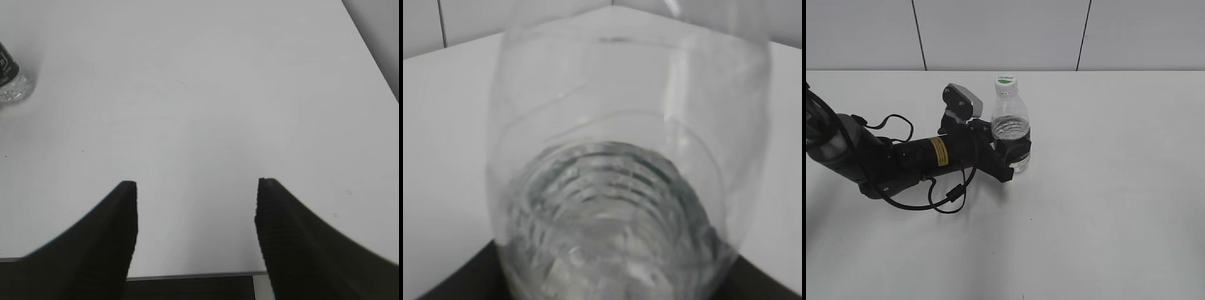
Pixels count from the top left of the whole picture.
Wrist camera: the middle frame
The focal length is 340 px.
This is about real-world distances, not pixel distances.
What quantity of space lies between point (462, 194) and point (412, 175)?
3.8 cm

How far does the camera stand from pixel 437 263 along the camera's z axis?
0.566 ft

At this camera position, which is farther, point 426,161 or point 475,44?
point 475,44

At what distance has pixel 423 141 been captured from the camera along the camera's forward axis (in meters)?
0.248

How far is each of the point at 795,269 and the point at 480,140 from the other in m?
0.219

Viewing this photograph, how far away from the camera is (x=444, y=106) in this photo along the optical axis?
11.34 inches

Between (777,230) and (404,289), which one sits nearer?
(404,289)

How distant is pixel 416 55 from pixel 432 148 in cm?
20.1

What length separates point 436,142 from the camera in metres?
0.248

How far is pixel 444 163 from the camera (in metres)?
0.232

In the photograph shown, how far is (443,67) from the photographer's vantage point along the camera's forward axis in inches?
13.71

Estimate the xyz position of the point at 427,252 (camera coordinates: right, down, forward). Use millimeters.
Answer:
(-89, 52, 177)

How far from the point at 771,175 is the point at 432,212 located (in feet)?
0.761

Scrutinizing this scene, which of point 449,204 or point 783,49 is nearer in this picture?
point 449,204

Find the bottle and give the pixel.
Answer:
(627, 190)

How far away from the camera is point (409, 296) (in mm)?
158

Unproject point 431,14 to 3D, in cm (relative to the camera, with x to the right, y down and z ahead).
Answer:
(-19.3, -15.3, 38.3)

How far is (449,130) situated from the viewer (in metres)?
0.263
